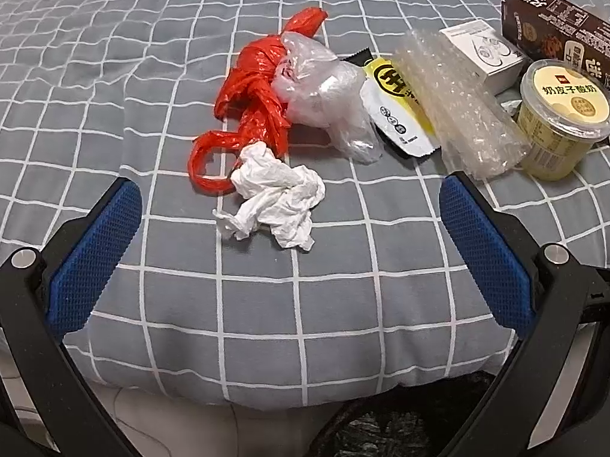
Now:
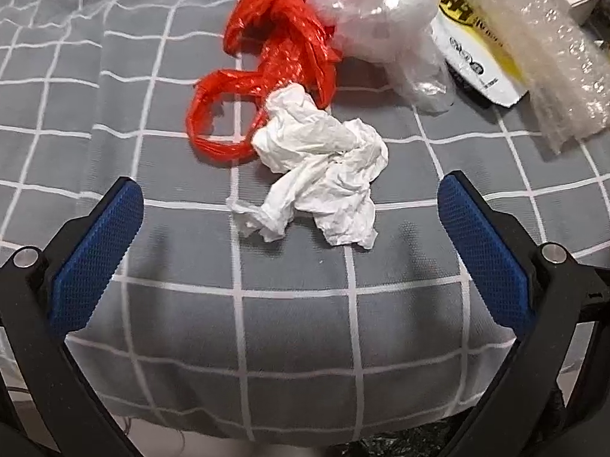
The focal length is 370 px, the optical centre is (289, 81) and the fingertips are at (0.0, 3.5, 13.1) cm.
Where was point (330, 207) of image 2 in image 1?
[280, 221]
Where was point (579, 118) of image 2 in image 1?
[473, 165]
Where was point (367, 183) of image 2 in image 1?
[306, 208]
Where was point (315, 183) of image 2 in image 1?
[271, 205]
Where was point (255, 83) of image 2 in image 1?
[235, 140]
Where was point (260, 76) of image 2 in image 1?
[239, 136]
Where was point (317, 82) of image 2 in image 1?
[275, 141]
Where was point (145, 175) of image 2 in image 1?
[158, 200]
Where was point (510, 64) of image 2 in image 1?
[429, 125]
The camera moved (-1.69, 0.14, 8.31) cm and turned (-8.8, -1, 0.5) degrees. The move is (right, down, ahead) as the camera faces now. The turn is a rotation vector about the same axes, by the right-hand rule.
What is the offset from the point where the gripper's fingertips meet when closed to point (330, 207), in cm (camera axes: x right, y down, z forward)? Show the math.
Same point in image 1: (280, 221)
Lens distortion: too large to triangulate
Estimated depth ≈ 13.9 cm
Right of the camera ≈ 1.6 cm
Down from the camera ≈ 5.0 cm
Offset = (right, down, depth) - fingertips = (1.6, 5.0, 13.9) - (0.0, 3.5, 13.1) = (1.6, 1.5, 0.8) cm
If I closed now, would that point be between the fingertips? maybe
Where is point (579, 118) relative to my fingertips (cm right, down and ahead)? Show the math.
Same point in image 1: (473, 165)
Lens distortion: too large to triangulate
Estimated depth ≈ 14.1 cm
Right of the camera ≈ 14.4 cm
Down from the camera ≈ 1.8 cm
Offset = (right, down, depth) - fingertips = (14.4, 1.8, 14.1) - (0.0, 3.5, 13.1) = (14.4, -1.7, 1.0) cm
If I closed now, would that point be between the fingertips? no
